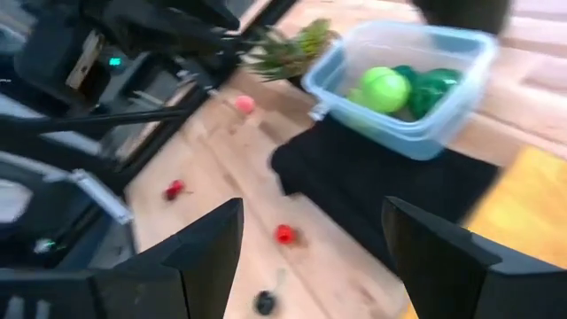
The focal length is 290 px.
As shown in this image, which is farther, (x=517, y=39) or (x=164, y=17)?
(x=517, y=39)

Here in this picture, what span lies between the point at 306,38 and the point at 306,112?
11.2 cm

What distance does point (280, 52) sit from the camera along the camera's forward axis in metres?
0.400

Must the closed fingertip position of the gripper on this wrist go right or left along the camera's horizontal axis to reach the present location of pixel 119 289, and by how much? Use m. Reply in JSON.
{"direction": "left", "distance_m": 0.035}

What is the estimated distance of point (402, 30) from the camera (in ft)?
1.060

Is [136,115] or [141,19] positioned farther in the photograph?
[136,115]

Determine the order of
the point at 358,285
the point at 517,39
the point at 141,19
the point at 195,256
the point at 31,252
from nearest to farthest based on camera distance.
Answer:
the point at 195,256 → the point at 141,19 → the point at 358,285 → the point at 517,39 → the point at 31,252

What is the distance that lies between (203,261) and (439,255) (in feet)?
0.191

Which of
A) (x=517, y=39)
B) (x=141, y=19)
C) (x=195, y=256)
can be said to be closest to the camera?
(x=195, y=256)

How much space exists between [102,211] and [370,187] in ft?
2.131

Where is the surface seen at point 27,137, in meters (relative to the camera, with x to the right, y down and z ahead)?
(-0.500, -0.042, 0.541)

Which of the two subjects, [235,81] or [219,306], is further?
[235,81]

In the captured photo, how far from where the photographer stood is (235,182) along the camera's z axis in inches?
18.72

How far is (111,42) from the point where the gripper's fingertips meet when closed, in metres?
0.190

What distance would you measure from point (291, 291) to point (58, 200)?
6.000ft

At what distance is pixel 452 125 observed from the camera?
0.288 meters

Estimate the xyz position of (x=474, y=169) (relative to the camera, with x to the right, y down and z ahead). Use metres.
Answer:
(0.181, 0.009, 0.279)

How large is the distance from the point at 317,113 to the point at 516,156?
0.838 feet

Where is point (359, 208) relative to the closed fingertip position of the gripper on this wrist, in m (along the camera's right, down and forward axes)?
(0.067, 0.035, 0.208)

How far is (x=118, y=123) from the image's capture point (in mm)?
611

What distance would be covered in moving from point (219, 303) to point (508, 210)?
267 mm

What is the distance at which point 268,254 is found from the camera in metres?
0.371

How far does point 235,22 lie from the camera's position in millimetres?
233

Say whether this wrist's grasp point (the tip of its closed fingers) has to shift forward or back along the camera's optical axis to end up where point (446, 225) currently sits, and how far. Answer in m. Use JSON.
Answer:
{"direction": "back", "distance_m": 0.030}

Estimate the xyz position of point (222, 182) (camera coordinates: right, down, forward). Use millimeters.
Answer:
(-114, 39, 493)

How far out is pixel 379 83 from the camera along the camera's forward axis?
30.2 centimetres

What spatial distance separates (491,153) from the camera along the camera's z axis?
286 millimetres
